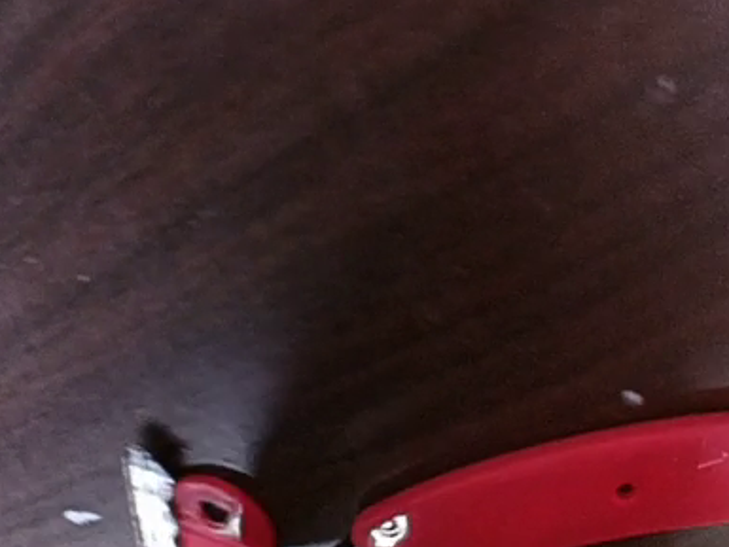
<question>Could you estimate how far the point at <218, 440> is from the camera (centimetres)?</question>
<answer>9.9 cm</answer>
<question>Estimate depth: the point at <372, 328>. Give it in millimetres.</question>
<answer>88 mm</answer>
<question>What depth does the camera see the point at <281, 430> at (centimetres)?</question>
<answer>9.6 cm</answer>
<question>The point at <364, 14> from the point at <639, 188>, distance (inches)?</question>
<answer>1.6 in</answer>
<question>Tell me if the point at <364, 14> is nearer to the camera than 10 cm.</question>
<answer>yep</answer>
